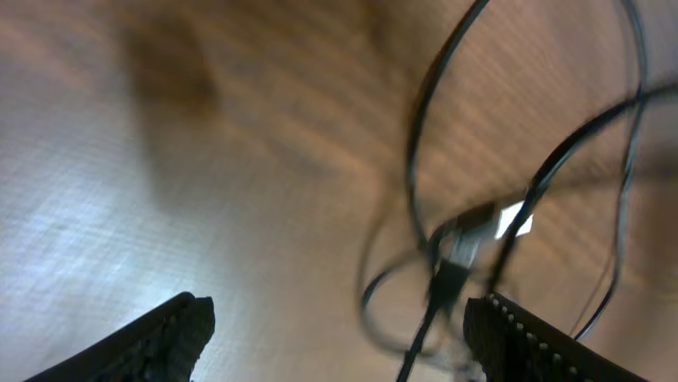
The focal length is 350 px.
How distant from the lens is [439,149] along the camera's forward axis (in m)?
0.197

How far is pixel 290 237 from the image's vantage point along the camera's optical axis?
0.567 ft

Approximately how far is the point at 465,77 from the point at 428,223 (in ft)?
0.283

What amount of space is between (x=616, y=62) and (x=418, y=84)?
0.171m

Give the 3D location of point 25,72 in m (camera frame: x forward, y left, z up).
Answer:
(0.114, 0.105, 0.040)

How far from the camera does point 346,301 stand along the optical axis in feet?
0.657

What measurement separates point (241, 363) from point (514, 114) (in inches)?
8.51

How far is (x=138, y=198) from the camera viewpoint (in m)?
0.139

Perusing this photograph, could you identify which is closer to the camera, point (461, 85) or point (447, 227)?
point (461, 85)

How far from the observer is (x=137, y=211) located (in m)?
0.140

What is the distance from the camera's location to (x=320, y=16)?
0.149 meters

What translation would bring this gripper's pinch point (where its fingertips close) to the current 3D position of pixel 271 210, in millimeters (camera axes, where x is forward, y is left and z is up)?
(69, 32, 25)

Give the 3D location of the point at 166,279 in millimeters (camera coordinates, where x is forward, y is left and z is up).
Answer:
(153, 78, -39)

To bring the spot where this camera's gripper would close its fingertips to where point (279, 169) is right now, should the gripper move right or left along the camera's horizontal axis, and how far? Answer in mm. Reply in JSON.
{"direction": "left", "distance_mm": 28}

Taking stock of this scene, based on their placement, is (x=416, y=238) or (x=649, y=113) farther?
(x=649, y=113)

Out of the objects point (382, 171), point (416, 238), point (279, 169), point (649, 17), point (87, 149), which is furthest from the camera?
point (649, 17)

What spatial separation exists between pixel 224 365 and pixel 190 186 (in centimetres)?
9.8

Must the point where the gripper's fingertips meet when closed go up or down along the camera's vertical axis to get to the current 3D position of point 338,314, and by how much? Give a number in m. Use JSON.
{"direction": "down", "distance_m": 0.038}

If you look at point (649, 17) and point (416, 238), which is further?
point (649, 17)

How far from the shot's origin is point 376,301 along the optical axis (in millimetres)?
210

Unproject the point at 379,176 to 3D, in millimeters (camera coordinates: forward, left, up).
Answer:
(185, -20, 8)

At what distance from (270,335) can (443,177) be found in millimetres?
132

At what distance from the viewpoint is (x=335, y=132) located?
0.167 metres

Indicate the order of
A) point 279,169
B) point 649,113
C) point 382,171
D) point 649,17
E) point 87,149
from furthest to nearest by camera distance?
point 649,113 > point 649,17 > point 382,171 > point 279,169 > point 87,149

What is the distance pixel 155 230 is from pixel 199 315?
0.062 m

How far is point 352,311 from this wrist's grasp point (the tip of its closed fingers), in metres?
0.115

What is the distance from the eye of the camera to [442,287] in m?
0.232
